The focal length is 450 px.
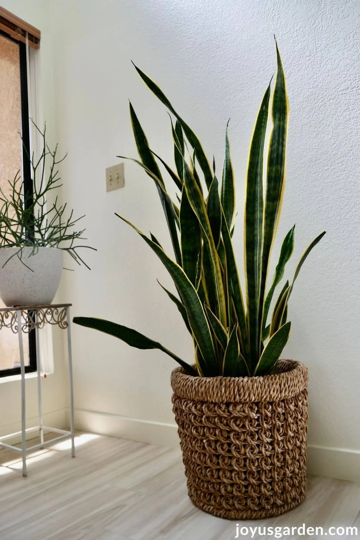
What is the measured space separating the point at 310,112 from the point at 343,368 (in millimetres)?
756

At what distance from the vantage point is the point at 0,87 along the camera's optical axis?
191 cm

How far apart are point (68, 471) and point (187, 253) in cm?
82

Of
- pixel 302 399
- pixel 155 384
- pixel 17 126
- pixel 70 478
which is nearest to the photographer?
pixel 302 399

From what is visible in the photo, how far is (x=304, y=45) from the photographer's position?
134cm

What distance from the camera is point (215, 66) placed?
5.04 ft

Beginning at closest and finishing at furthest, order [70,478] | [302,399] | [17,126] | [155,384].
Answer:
[302,399] < [70,478] < [155,384] < [17,126]

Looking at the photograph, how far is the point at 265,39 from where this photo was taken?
1.42m

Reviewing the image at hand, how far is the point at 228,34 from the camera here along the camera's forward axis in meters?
1.50

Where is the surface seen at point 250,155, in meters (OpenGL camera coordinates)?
(0.17, 0.28, -1.08)

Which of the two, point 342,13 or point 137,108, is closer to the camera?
point 342,13

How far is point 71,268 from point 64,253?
0.07 metres

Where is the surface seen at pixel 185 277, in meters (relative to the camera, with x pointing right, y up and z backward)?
(0.01, -0.02, -1.01)

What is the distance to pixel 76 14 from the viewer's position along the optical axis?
1.96 metres

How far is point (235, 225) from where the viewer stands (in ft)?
4.86

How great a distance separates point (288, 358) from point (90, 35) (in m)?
1.56

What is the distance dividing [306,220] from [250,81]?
499 mm

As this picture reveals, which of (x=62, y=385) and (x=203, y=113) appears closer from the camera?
(x=203, y=113)

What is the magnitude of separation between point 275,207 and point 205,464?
636mm

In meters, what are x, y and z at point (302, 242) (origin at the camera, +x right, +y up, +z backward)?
(0.37, 0.08, -1.34)

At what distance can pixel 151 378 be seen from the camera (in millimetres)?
1680

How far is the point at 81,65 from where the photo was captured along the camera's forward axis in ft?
6.41

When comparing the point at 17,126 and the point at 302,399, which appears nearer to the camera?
the point at 302,399
